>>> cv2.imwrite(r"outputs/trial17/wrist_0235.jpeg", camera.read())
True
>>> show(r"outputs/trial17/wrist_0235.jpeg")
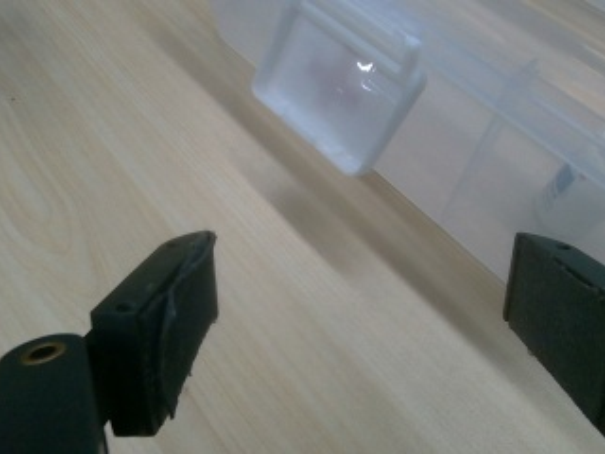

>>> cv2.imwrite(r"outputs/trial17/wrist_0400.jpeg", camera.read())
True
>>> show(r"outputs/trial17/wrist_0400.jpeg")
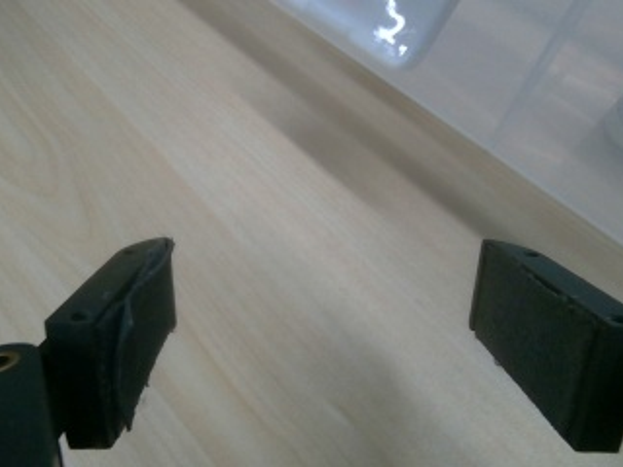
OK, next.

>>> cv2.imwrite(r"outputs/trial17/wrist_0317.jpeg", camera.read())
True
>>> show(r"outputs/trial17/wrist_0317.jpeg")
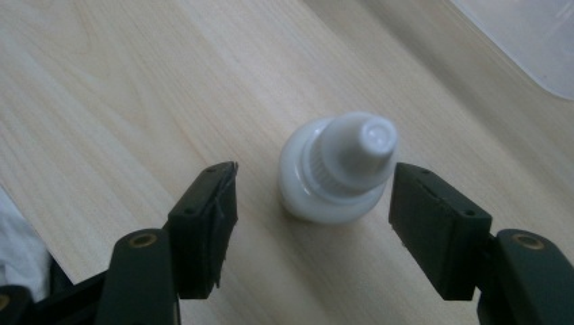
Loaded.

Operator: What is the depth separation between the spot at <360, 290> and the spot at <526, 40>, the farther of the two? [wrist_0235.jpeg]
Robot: about 6.5 cm
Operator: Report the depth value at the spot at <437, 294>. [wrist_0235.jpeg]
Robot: about 19.3 cm
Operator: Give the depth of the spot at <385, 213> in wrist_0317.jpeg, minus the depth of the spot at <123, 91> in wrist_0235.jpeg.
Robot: -12.9 cm
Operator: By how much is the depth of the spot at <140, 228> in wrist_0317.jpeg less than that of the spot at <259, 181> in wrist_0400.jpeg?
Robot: 5.6 cm
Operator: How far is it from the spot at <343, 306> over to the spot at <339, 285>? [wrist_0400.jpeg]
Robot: about 0.8 cm
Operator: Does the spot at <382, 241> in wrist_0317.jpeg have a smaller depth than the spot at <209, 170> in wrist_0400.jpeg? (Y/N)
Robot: Y
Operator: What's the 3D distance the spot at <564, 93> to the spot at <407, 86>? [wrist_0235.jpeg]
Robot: about 16.4 cm
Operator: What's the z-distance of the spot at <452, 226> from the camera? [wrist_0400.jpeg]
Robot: about 17.2 cm
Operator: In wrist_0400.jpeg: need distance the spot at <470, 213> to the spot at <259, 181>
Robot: about 8.7 cm
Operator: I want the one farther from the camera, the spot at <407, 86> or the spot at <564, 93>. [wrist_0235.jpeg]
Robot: the spot at <564, 93>
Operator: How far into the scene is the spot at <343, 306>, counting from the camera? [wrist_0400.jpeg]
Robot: about 15.8 cm
